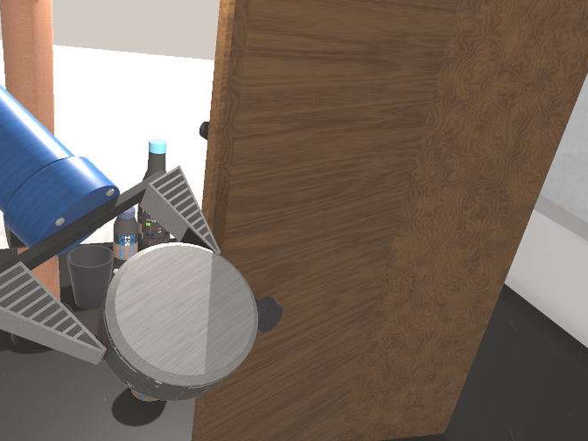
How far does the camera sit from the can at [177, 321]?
The can at [177, 321] sits 27.6 cm from the camera.
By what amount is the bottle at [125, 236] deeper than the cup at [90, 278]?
From the camera, the bottle at [125, 236] is more distant than the cup at [90, 278] by 12.9 cm.
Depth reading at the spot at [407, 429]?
Seen from the camera, the spot at [407, 429] lies at a depth of 68.2 cm.
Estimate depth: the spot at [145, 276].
The depth of the spot at [145, 276] is 28.2 cm.
